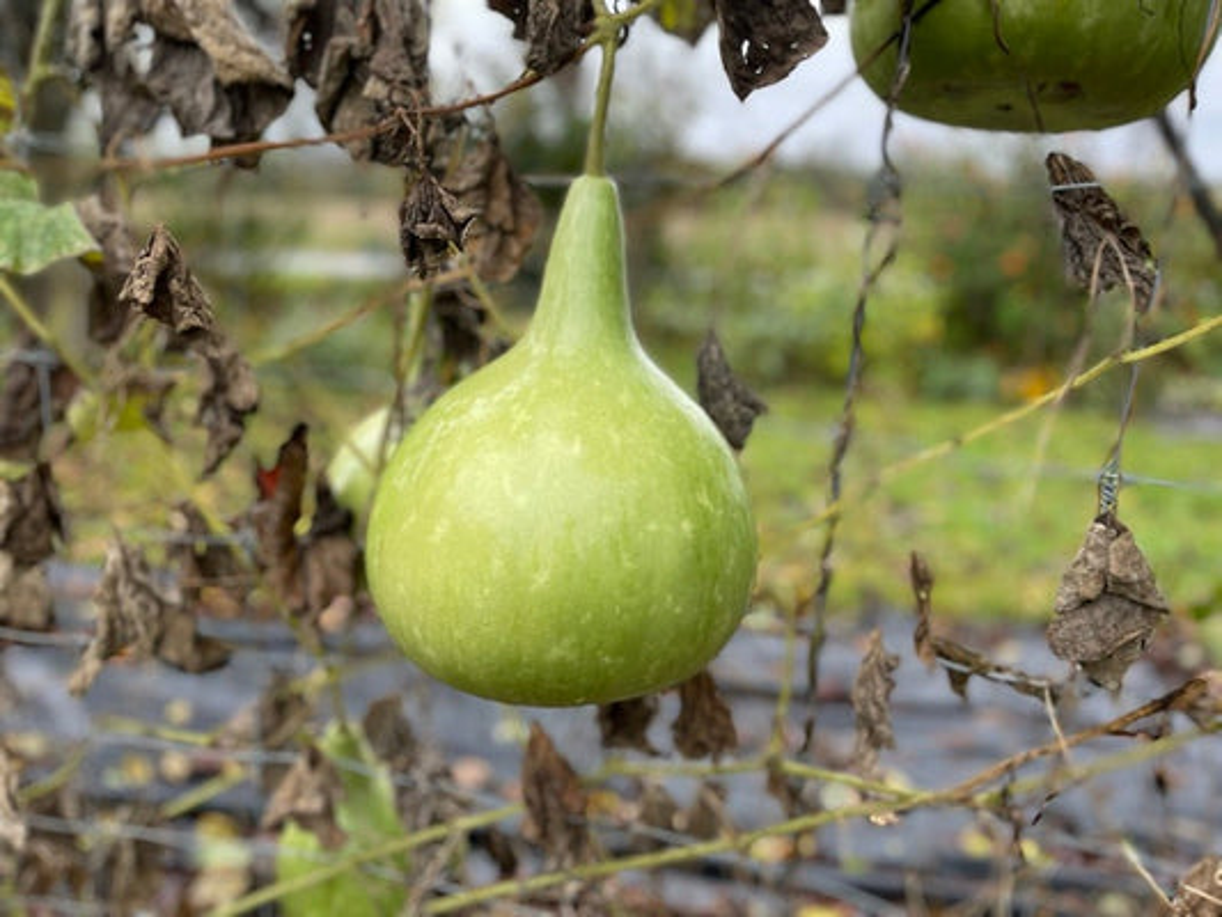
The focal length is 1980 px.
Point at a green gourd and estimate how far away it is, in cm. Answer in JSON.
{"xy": [565, 505], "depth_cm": 82.4}
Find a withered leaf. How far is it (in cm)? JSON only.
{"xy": [283, 516], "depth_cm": 110.3}
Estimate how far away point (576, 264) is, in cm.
89.4
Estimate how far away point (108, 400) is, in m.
1.222
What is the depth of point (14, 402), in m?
1.219
